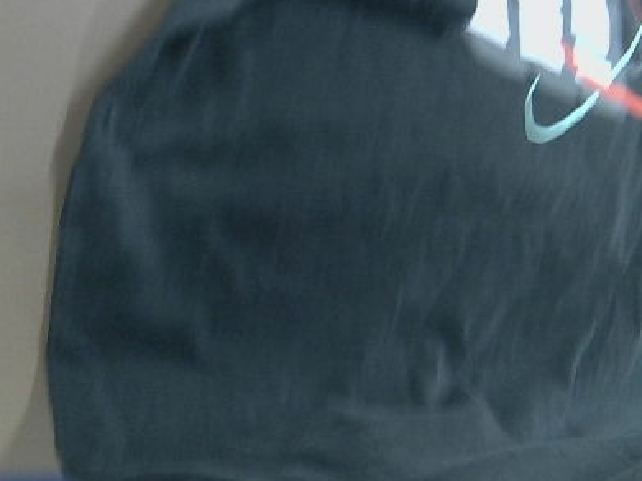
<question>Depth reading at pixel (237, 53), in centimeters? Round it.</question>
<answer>32 cm</answer>
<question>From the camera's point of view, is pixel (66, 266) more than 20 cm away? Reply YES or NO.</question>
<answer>YES</answer>
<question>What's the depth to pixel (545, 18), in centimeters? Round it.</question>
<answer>44 cm</answer>
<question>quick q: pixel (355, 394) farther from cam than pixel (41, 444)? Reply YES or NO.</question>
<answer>YES</answer>
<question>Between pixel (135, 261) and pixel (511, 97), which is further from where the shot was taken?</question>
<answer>Pixel (511, 97)</answer>
